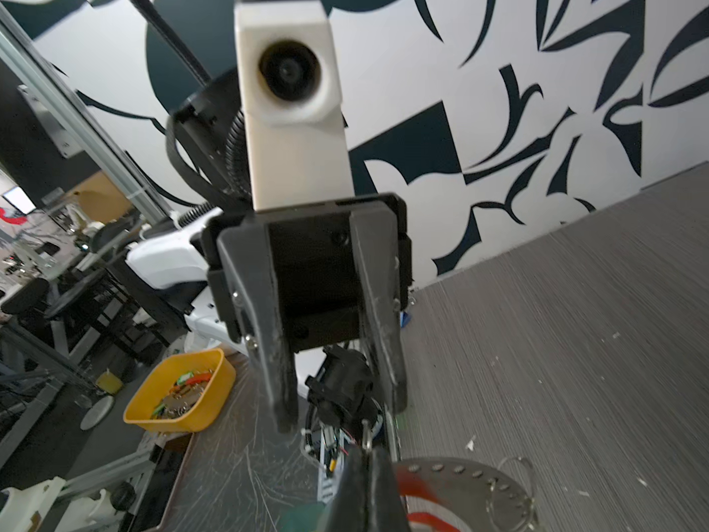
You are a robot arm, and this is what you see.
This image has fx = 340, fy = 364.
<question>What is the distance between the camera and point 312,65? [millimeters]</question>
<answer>About 122 millimeters.</answer>
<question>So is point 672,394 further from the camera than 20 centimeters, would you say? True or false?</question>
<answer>True.</answer>
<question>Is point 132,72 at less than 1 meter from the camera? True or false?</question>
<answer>True.</answer>
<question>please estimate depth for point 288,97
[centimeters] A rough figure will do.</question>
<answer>About 13 centimeters.</answer>
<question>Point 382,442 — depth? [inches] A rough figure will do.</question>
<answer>About 19 inches.</answer>
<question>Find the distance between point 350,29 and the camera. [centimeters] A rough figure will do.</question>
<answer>About 52 centimeters.</answer>
